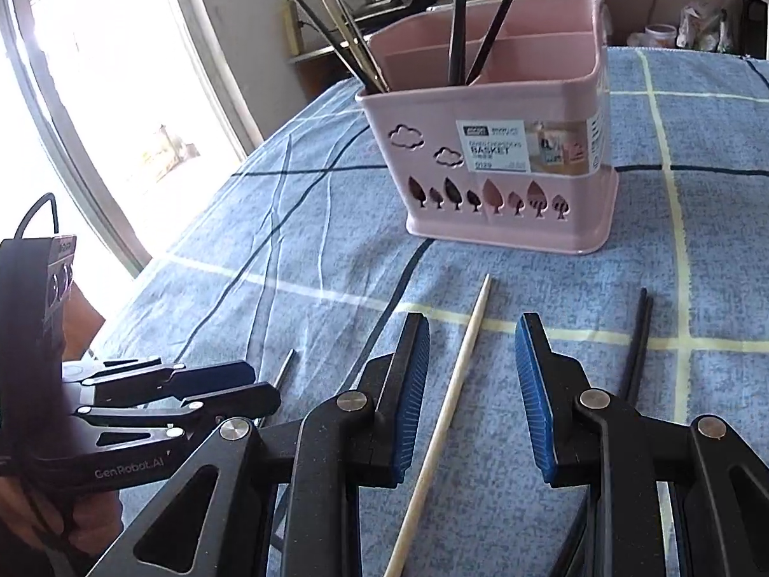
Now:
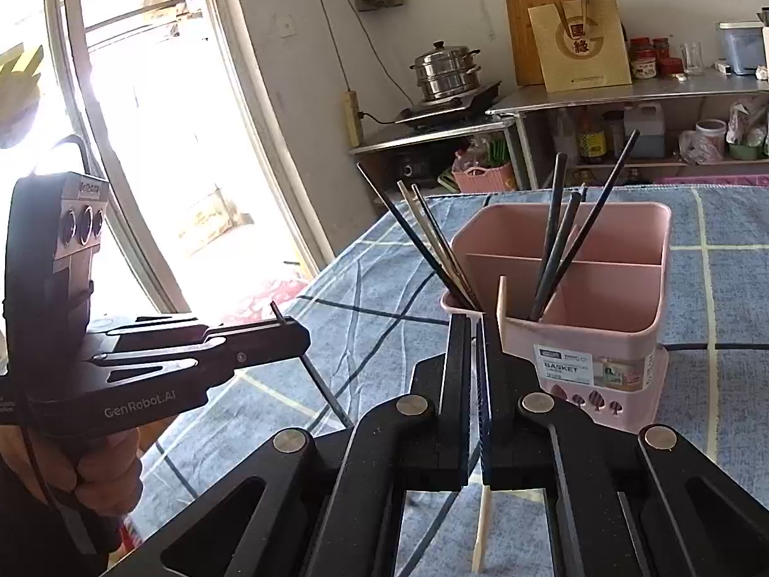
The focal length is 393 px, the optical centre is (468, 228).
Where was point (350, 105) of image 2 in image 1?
[290, 15]
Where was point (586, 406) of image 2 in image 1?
[525, 211]
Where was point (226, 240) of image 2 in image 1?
[173, 176]
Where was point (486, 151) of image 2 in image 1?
hidden
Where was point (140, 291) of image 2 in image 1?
[85, 225]
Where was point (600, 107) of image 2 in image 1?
hidden
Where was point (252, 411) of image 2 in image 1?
[175, 287]
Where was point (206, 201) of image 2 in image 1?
[152, 141]
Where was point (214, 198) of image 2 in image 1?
[159, 136]
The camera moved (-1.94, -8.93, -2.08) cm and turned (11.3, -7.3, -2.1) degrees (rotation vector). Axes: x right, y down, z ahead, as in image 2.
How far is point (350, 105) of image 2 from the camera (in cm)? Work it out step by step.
In image 1: (290, 15)
Lens distortion: too large to triangulate
Depth ≈ 151.4 cm
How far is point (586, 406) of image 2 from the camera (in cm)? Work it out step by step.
In image 1: (525, 211)
Lens distortion: too large to triangulate
Depth ≈ 24.9 cm
